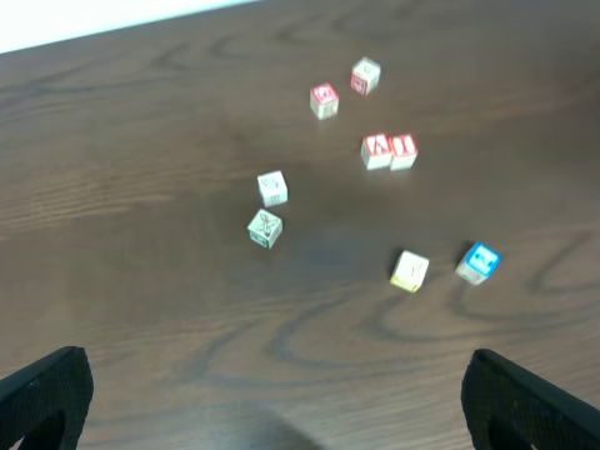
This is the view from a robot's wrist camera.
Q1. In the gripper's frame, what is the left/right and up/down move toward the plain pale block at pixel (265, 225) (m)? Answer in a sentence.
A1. Move the gripper 0.009 metres to the left and 0.136 metres down.

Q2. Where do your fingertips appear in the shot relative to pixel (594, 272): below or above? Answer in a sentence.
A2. In the shot, the fingertips are below pixel (594, 272).

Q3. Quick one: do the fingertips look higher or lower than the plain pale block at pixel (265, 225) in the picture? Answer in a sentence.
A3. The fingertips are lower in the picture.

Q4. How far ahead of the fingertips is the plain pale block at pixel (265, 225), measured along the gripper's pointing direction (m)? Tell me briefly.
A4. 0.354 metres or so.

